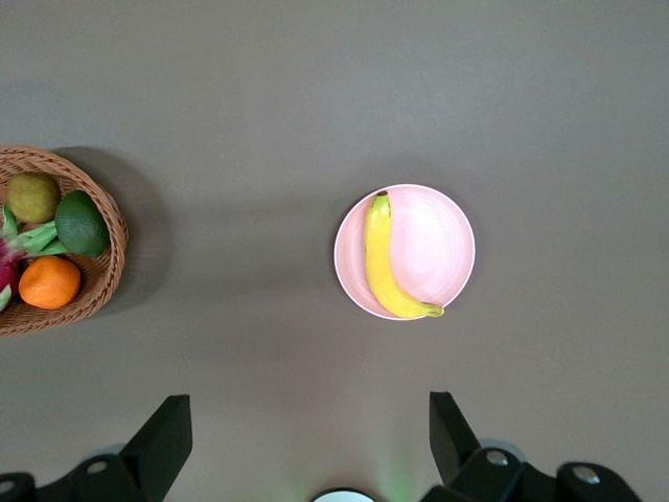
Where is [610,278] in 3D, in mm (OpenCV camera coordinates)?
(409, 39, 598)

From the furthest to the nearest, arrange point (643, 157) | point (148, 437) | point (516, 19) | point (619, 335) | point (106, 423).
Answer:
point (106, 423) → point (619, 335) → point (643, 157) → point (516, 19) → point (148, 437)

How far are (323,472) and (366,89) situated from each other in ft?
2.042

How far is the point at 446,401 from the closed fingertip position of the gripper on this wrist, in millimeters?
56

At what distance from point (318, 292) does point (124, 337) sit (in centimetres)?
31.8

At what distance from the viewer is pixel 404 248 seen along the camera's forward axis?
58.8cm

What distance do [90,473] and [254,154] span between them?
1.646 feet

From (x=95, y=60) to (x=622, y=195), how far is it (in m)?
0.746

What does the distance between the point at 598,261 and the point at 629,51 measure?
283 mm

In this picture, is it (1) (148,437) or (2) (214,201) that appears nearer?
(1) (148,437)

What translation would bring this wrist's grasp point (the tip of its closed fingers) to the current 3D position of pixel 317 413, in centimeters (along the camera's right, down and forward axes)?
(-2.2, 20.6, 50.3)

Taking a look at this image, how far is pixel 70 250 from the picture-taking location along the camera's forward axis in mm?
526

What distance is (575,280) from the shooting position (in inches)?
23.63

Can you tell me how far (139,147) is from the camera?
0.561m

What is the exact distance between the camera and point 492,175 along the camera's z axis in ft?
1.845

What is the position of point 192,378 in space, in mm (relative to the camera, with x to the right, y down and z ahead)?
(-234, 204, 654)

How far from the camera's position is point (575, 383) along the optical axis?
2.113 ft

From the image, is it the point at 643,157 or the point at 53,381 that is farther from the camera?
the point at 53,381

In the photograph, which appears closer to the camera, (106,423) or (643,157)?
(643,157)

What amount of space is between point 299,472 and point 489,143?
2.017 ft

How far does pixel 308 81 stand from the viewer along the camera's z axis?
1.757 ft

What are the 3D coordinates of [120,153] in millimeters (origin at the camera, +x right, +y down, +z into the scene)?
(-303, -139, 563)

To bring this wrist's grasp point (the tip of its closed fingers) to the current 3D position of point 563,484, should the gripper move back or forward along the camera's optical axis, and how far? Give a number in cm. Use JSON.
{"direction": "back", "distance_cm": 6.9}

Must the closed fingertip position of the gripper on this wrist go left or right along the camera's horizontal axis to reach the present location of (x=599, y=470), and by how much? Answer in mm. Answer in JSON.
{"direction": "right", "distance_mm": 73}

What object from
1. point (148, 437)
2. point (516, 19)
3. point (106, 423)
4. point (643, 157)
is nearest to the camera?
point (148, 437)

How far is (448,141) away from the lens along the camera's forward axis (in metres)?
0.552

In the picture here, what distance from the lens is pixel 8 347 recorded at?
645mm
